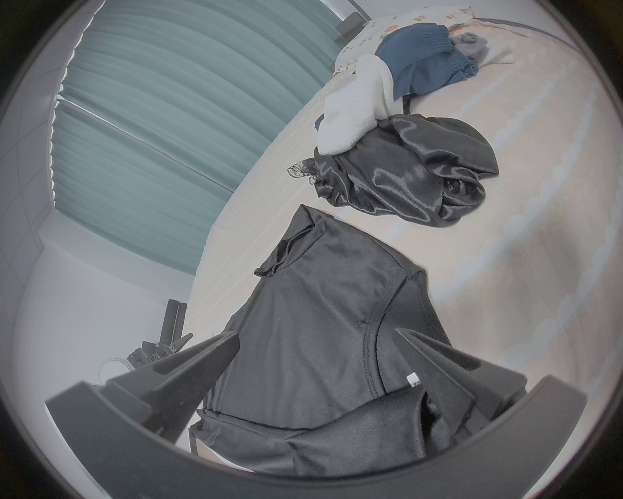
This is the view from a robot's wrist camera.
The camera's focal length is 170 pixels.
(1) depth check: the surface at (303, 247) vs the surface at (345, 257), which is farther
Reply in plain English.
Solution: Comparing how far the surface at (303, 247) and the surface at (345, 257) are from the camera, the farther is the surface at (303, 247).
(2) What distance is there between the surface at (433, 162) and the surface at (303, 247)? Reply in plain English.
Solution: The actual distance between the surface at (433, 162) and the surface at (303, 247) is close to 19.4 cm.
(3) what is distance between the surface at (345, 257) and the surface at (244, 265)
Reply in plain English.
Solution: The actual distance between the surface at (345, 257) and the surface at (244, 265) is close to 33.1 cm.
(4) What's the distance to the surface at (430, 308) from the camera position? Reply in plain English.
Solution: From the viewpoint of this photo, the surface at (430, 308) is 11.2 cm away.
(5) How far is the surface at (219, 148) from me, looking through this camera? Reply in plain English.
Solution: The distance between the camera and the surface at (219, 148) comes out to 120.1 cm.
